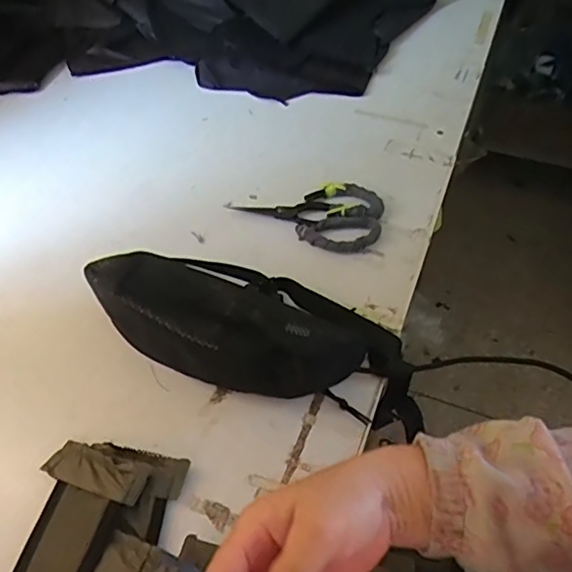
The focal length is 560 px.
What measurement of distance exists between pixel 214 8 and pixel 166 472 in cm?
70.1

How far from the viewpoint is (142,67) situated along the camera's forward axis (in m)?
0.88

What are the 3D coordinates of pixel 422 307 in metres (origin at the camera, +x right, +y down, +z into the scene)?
(0.283, 0.044, 1.164)

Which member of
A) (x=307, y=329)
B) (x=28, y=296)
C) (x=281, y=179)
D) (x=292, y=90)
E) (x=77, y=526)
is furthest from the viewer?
(x=292, y=90)

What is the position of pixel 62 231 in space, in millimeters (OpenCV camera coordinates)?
(-267, -65, 670)

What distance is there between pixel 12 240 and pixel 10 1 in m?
0.49

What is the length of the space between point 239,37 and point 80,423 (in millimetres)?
613

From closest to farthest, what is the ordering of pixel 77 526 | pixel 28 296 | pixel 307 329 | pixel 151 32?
pixel 77 526, pixel 307 329, pixel 28 296, pixel 151 32

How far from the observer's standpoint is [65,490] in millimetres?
489

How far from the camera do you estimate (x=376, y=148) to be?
745 millimetres

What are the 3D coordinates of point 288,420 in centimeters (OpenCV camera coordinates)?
(0.2, 12.7, 53.1)

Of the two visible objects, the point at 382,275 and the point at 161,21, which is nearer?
the point at 382,275

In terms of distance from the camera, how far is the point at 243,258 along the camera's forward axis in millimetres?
633

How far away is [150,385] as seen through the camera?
0.56 meters

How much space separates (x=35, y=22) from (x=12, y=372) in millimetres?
617

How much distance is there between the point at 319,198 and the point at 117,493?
399 millimetres

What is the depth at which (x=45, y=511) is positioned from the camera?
19.00 inches

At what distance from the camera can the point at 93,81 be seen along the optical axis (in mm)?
863

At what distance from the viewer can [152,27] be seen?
88.0 centimetres

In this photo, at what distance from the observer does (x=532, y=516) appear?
33.9cm

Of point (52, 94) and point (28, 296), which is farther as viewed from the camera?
point (52, 94)

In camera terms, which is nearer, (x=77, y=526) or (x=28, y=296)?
(x=77, y=526)

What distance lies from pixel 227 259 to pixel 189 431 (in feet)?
0.66
